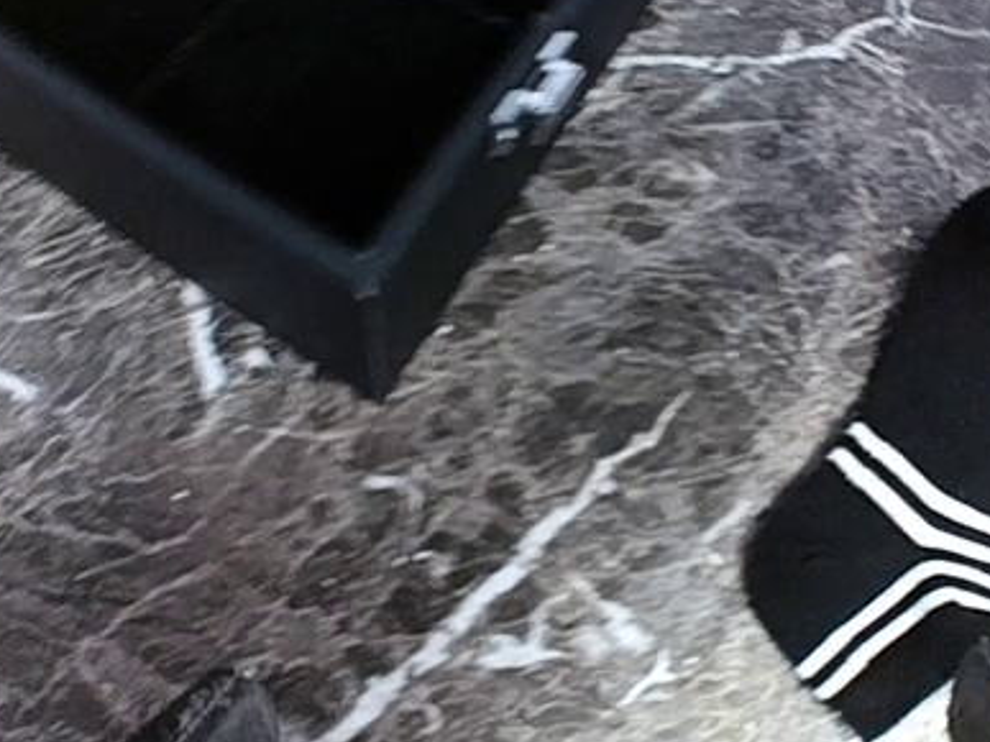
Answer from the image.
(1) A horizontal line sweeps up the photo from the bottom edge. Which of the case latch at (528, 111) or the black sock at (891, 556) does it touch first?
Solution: The black sock
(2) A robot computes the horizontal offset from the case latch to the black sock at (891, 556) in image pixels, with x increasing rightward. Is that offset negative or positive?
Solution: Positive
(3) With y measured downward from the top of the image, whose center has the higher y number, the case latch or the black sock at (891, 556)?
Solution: The black sock
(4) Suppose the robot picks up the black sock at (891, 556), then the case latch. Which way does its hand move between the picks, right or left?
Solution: Left
